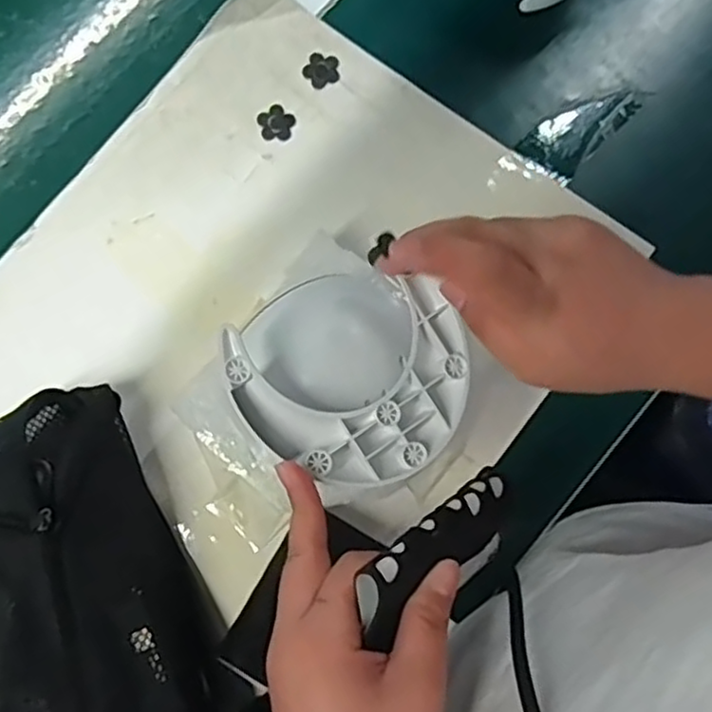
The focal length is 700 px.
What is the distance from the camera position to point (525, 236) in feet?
0.95

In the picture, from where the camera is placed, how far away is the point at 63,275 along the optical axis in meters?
0.47

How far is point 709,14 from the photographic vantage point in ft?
1.74

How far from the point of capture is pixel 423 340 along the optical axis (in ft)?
1.14

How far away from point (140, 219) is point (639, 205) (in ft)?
1.12

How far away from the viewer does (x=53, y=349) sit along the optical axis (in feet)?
1.49

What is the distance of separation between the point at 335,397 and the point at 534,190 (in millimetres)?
236

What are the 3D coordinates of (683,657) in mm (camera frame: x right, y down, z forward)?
(97, 90, 212)

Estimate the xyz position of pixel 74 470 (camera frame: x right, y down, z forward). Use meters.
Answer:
(-0.166, 0.067, 0.401)

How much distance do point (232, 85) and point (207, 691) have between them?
0.41m

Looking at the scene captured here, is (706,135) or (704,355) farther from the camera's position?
(706,135)

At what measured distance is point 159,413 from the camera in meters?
0.45

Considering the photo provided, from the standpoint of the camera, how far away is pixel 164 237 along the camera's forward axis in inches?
18.66

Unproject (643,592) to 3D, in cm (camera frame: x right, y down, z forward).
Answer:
(10.1, 8.4, 25.1)

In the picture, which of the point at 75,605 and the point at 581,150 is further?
the point at 581,150

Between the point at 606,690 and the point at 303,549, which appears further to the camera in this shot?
the point at 303,549

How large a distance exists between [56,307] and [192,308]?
0.09m

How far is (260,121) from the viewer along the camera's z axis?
1.638ft

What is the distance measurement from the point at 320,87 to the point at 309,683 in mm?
400

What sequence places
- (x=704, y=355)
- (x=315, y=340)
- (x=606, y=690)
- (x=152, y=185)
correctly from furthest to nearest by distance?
(x=152, y=185) > (x=315, y=340) > (x=704, y=355) > (x=606, y=690)

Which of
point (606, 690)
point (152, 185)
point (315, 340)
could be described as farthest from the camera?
point (152, 185)

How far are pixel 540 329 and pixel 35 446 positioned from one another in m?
0.29

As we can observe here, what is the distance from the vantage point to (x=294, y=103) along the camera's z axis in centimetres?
50.2
